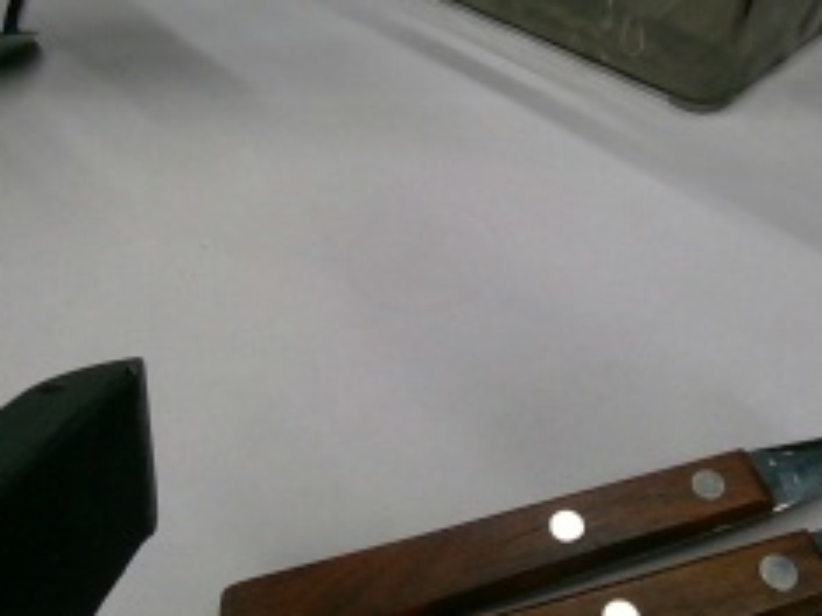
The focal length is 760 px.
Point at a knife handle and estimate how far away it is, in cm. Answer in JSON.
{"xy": [306, 614], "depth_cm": 12.4}
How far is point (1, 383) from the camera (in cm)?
17.8
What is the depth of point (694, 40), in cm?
20.8
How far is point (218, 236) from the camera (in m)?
0.20
